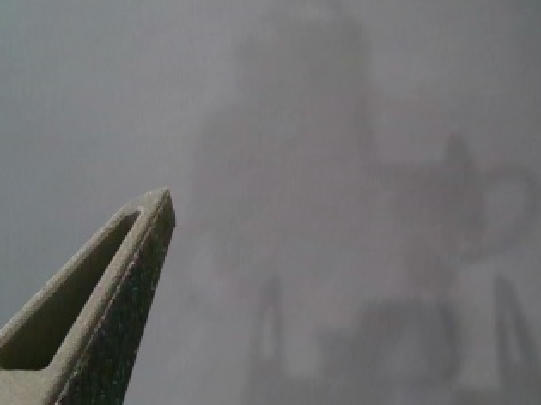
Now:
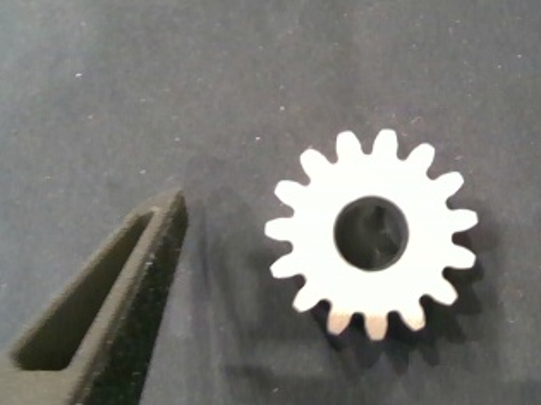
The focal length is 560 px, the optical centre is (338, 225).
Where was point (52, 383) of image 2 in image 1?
on the gripper
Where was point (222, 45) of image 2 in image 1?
out of view
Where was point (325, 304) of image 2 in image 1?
out of view
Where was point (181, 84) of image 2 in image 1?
out of view
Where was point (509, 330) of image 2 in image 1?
out of view
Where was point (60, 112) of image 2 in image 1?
out of view
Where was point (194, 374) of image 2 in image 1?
out of view
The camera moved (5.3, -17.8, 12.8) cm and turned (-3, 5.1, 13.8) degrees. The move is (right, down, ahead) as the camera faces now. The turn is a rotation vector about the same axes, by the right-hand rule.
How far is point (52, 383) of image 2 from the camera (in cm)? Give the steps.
In image 1: it moves with the camera, so can't triangulate
Depth by eye ≈ 7.4 cm
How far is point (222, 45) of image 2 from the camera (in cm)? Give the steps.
In image 1: out of view, so can't triangulate
Depth by eye ≈ 14.0 cm
